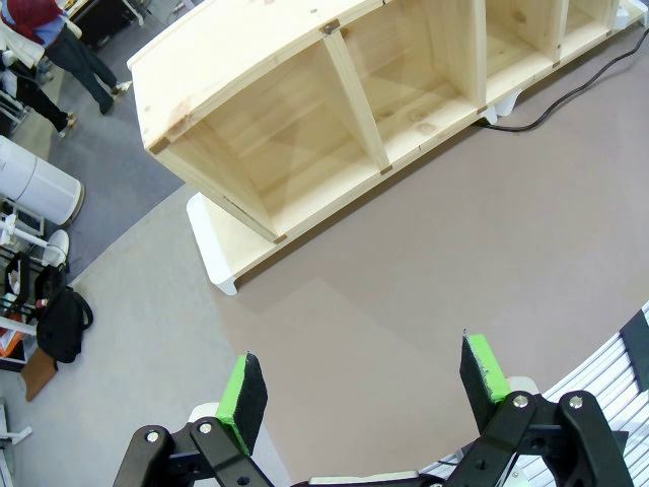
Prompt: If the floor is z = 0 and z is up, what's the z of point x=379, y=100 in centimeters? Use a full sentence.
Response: Point x=379, y=100 is 7.2 centimetres above the floor.

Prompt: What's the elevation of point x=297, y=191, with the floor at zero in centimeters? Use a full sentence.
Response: Point x=297, y=191 is 7.1 centimetres above the floor.

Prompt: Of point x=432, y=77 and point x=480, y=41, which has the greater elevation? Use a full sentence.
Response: The one that's higher is point x=480, y=41.

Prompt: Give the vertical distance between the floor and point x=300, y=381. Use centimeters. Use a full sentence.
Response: Relative to the floor, the height of point x=300, y=381 is 0.0 centimetres.

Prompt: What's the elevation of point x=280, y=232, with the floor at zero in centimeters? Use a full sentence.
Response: Relative to the floor, the height of point x=280, y=232 is 7.1 centimetres.

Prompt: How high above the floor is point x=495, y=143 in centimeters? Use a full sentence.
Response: Point x=495, y=143 is 0.0 centimetres above the floor.

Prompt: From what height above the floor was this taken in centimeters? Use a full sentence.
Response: The lens's height over the floor is 53.6 centimetres.

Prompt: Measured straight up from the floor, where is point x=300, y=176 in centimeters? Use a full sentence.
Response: Relative to the floor, the height of point x=300, y=176 is 7.1 centimetres.

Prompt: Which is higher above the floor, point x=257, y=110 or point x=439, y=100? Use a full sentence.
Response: The one that's higher is point x=257, y=110.

